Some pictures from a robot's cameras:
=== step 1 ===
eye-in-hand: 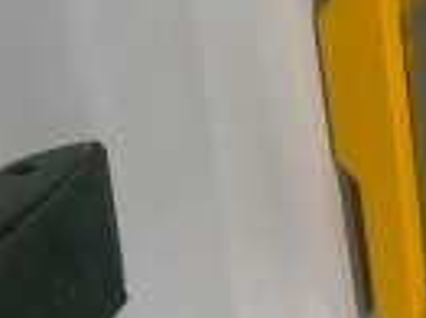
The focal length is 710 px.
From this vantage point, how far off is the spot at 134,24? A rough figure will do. 16 centimetres
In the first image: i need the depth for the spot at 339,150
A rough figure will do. 23 centimetres
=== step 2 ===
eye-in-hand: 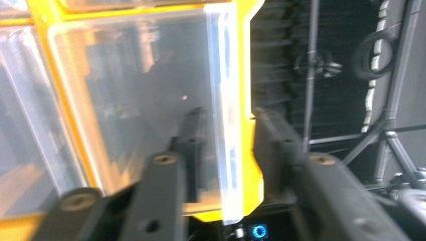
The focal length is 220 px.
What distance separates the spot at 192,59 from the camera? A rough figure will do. 11 centimetres
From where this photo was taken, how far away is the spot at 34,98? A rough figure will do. 11 centimetres
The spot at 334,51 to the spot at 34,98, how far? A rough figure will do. 220 centimetres
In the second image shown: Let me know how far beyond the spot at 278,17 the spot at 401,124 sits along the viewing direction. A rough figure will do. 57 centimetres
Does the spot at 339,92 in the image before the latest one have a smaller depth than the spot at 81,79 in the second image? no
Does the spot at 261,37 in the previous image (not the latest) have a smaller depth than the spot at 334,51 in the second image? yes
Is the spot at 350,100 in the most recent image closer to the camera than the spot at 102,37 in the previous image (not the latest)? no
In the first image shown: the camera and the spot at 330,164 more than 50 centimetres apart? no
